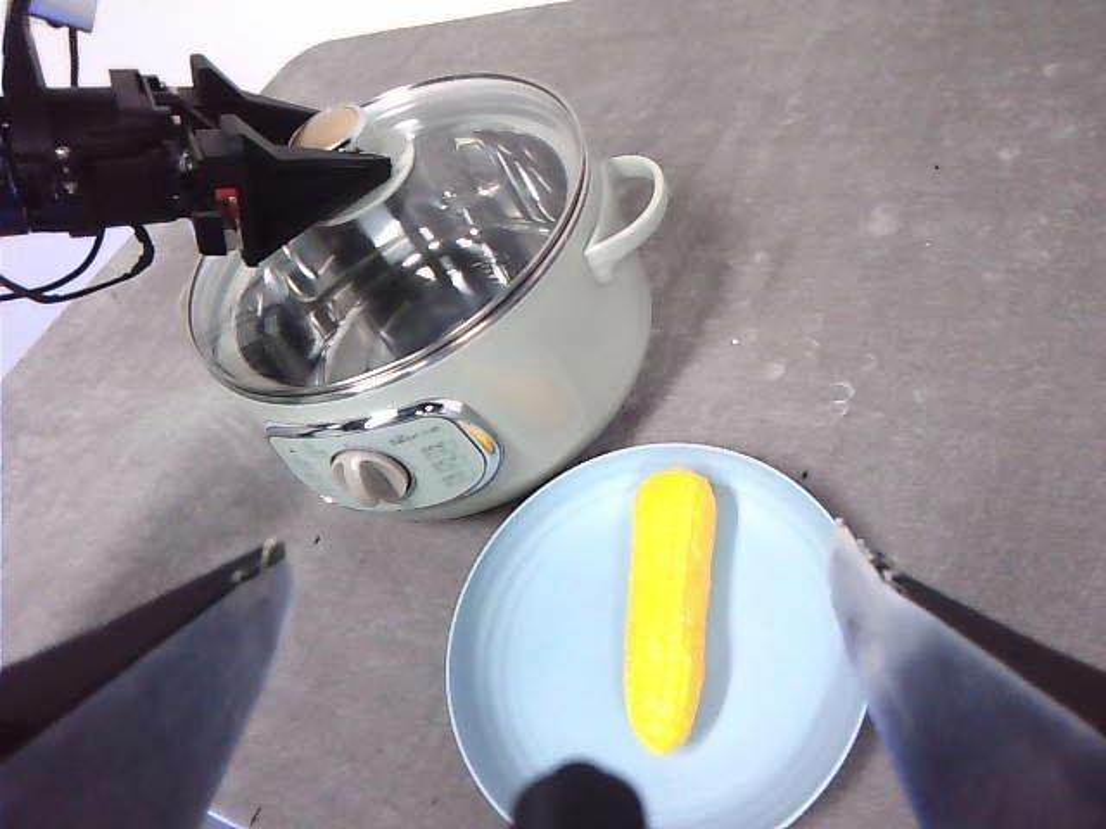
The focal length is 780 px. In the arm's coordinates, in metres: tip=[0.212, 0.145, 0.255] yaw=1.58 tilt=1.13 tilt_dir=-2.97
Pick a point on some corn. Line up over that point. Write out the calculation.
Corn: at (674, 510)
Going straight down, the gripper lands: below the picture
Offset right in the picture ≈ -0.010 m
Offset up in the picture ≈ 0.143 m
Picture right, in the arm's axes = (cos(yaw), sin(yaw)) = (cos(1.58), sin(1.58)) = (-0.009, 1.000)
Picture up, in the arm's axes = (-sin(yaw), cos(yaw)) = (-1.000, -0.009)
Move = offset right × picture right + offset up × picture up = -0.010 × (-0.009, 1.000) + 0.143 × (-1.000, -0.009) = (-0.143, -0.011) m
New position = tip + move = (0.212, 0.145) + (-0.143, -0.011) = (0.069, 0.134) m
Distance to move = √((-0.143)² + (-0.011)²) = 0.143 m
Lined up already (within 0.02 m)? 0.143 ≥ 0.02, so no
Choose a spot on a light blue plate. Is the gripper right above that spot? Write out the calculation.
Light blue plate: at (536, 634)
Going straight down, the gripper lands: below the picture
Offset right in the picture ≈ -0.092 m
Offset up in the picture ≈ 0.109 m
Picture right, in the arm's axes = (cos(yaw), sin(yaw)) = (cos(1.58), sin(1.58)) = (-0.009, 1.000)
Picture up, in the arm's axes = (-sin(yaw), cos(yaw)) = (-1.000, -0.009)
Move = offset right × picture right + offset up × picture up = -0.092 × (-0.009, 1.000) + 0.109 × (-1.000, -0.009) = (-0.108, -0.093) m
New position = tip + move = (0.212, 0.145) + (-0.108, -0.093) = (0.104, 0.052) m
Distance to move = √((-0.108)² + (-0.093)²) = 0.143 m
Lined up (within 0.02 m)? 0.143 ≥ 0.02, so no
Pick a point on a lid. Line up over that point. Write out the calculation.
Lid: at (374, 289)
Going straight down, the gripper lands: below the picture
Offset right in the picture ≈ -0.186 m
Offset up in the picture ≈ 0.330 m
Picture right, in the arm's axes = (cos(yaw), sin(yaw)) = (cos(1.58), sin(1.58)) = (-0.009, 1.000)
Picture up, in the arm's axes = (-sin(yaw), cos(yaw)) = (-1.000, -0.009)
Move = offset right × picture right + offset up × picture up = -0.186 × (-0.009, 1.000) + 0.330 × (-1.000, -0.009) = (-0.328, -0.189) m
New position = tip + move = (0.212, 0.145) + (-0.328, -0.189) = (-0.116, -0.044) m
Distance to move = √((-0.328)² + (-0.189)²) = 0.379 m
Lined up already (within 0.02 m)? 0.379 ≥ 0.02, so no
